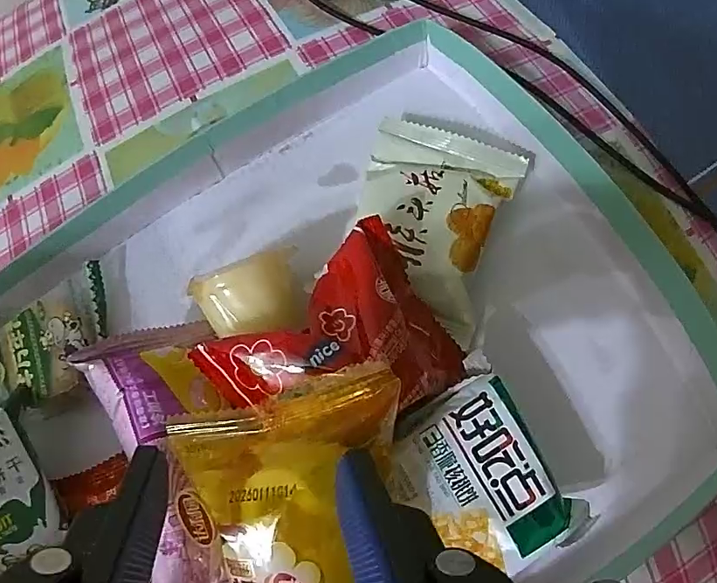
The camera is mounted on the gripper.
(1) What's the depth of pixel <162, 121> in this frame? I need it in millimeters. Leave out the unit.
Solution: 265
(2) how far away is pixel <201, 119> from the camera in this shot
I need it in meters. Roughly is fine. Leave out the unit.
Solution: 0.26
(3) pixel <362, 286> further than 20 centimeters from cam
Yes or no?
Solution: No.
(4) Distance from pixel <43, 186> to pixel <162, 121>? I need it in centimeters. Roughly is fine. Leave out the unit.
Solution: 8
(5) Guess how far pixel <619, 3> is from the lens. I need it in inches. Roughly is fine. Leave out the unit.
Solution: 11
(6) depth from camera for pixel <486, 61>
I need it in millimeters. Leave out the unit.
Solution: 221
